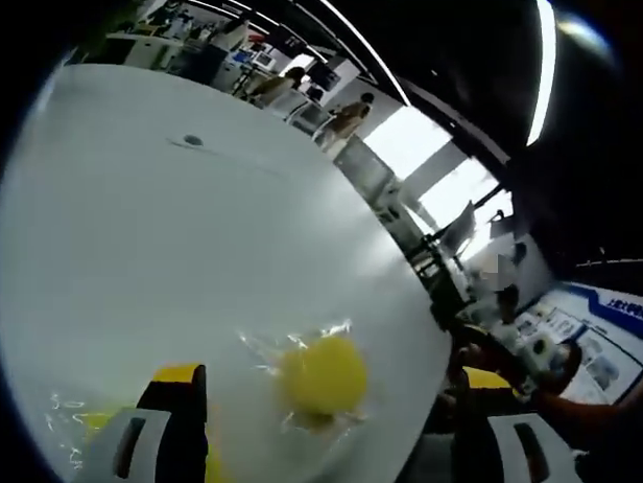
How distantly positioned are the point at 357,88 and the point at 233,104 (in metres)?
5.763

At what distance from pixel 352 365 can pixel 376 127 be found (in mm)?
5439

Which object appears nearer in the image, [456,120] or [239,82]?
[239,82]

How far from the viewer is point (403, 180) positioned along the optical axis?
427.7 cm

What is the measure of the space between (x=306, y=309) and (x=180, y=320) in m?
0.150

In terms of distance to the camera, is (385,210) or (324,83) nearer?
(385,210)

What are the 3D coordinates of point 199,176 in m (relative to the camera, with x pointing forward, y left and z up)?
(0.276, 0.176, 0.098)

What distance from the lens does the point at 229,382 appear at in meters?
0.137

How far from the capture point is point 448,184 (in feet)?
12.279

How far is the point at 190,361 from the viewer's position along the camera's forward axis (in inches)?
5.03

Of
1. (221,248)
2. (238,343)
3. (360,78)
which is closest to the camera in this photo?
(238,343)

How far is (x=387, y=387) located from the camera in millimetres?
253

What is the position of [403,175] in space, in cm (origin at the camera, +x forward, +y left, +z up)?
(427.5, -169.3, 141.9)

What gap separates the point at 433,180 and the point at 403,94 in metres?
2.097

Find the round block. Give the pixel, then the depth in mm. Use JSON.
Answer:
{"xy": [322, 374], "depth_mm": 156}

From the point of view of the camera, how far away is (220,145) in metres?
0.374

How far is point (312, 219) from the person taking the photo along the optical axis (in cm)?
43.3

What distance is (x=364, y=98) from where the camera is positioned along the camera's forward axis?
2748mm

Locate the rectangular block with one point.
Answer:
[100, 427]
